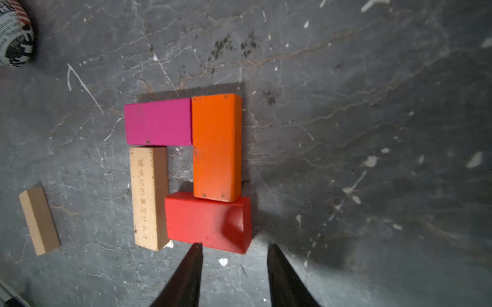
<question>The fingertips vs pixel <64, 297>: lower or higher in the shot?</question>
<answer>higher</answer>
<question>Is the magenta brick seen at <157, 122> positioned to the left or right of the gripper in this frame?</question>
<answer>left</answer>
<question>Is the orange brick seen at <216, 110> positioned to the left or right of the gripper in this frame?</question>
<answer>left</answer>
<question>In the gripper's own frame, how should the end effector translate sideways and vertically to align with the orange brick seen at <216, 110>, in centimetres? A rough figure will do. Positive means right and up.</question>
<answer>-1, 6</answer>
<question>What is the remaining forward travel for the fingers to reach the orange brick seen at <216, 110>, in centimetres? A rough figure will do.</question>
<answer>4</answer>
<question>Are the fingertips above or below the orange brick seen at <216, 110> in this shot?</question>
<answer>below</answer>
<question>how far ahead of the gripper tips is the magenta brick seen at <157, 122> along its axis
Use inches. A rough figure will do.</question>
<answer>2</answer>
